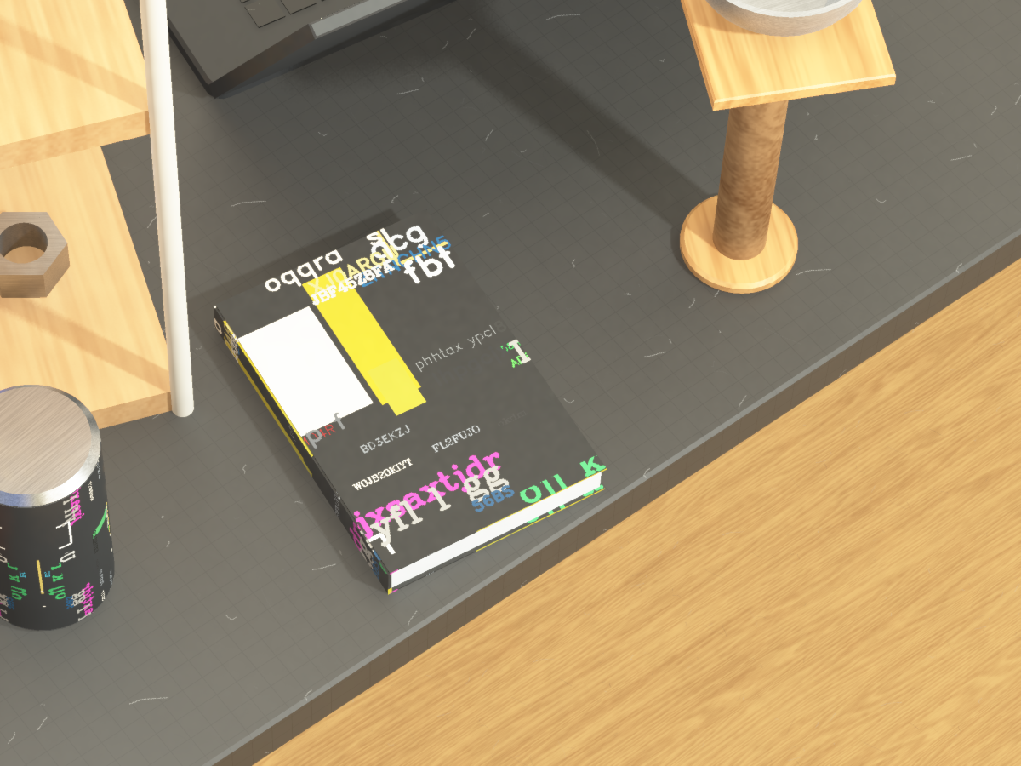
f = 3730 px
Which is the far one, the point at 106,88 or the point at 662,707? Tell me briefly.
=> That's the point at 662,707.
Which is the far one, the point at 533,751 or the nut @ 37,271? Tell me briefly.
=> That's the point at 533,751.
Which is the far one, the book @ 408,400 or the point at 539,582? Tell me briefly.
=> That's the point at 539,582.
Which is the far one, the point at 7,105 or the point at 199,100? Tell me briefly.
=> That's the point at 199,100.
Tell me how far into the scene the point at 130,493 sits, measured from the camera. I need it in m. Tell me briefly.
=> Looks like 1.83 meters.
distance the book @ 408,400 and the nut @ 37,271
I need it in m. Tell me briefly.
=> Around 0.20 meters.
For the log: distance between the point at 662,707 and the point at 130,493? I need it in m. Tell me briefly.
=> About 1.01 meters.
